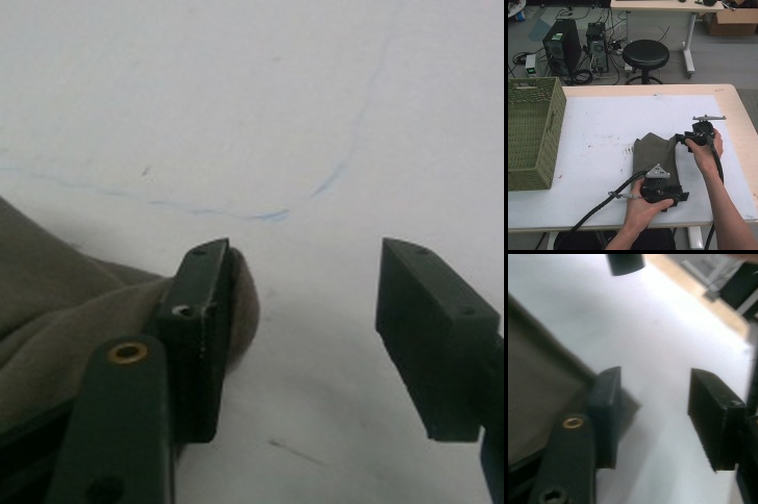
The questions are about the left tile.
(1) Depth of the point at [89, 22] from the viewer?
A. 35 cm B. 25 cm C. 50 cm
Solution: B
(2) Depth of the point at [374, 458] from the viewer?
A. 6 cm B. 4 cm C. 11 cm
Solution: C
(3) Depth of the point at [301, 276] from the viewer?
A. 8 cm B. 14 cm
Solution: B
